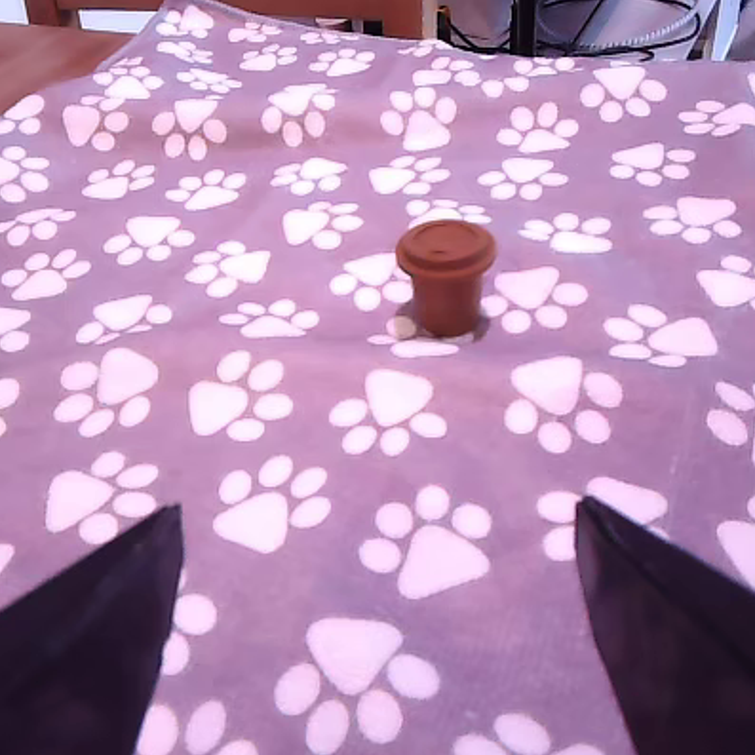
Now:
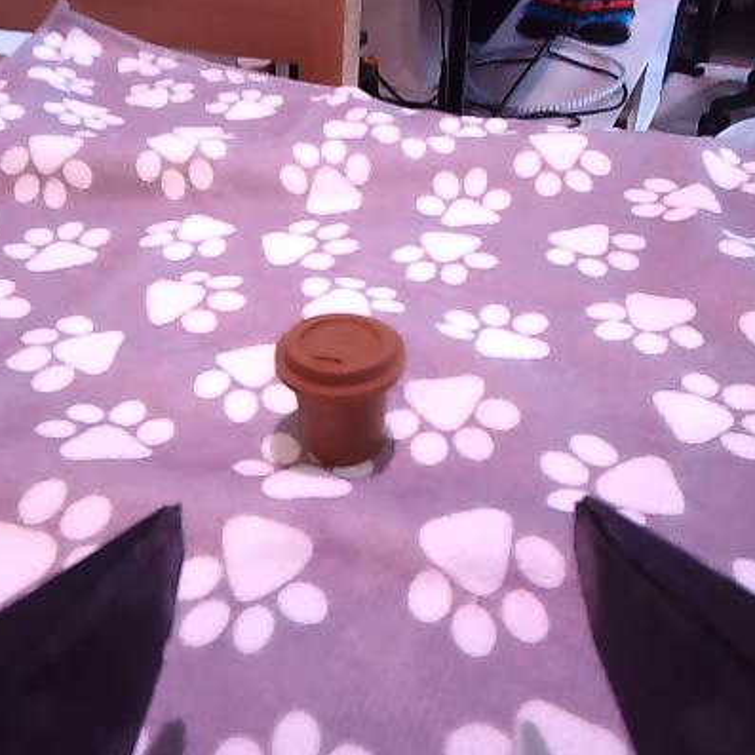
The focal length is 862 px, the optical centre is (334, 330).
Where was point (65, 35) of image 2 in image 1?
[182, 12]
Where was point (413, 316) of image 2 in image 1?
[499, 226]
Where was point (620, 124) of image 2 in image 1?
[695, 54]
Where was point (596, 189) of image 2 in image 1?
[653, 113]
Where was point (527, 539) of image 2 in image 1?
[594, 374]
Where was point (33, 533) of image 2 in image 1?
[230, 387]
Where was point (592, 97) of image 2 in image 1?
[664, 30]
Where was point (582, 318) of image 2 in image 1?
[640, 219]
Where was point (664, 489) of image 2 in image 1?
[702, 339]
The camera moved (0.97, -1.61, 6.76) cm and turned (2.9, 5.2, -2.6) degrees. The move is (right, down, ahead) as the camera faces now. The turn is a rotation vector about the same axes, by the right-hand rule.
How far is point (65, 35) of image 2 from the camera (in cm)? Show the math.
Same point in image 1: (182, 12)
Lens distortion: small
Corrected for the turn = (182, 12) rotated by (-2.9, -5.2, 2.6) degrees = (117, 47)
Disparity in x = 117 - 65 = 52 px
Pixels from centre = 117 - 334 = -217 px
Depth = (focal length · move right - pixels from centre · move ahead) / disparity = (862 · 0.97 - (-217) · 6.76) / 52 = (836.14 - (-1466.92)) / 52 = 2303.06 / 52 = 44.3 cm
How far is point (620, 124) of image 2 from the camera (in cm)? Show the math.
Same point in image 1: (695, 54)
Lens distortion: small
Corrected for the turn = (695, 54) rotated by (-2.9, -5.2, 2.6) degrees = (612, 124)
Disparity in x = 612 - 620 = -8 px, too small to triangulate
Depth by eye ≈ 126.8 cm
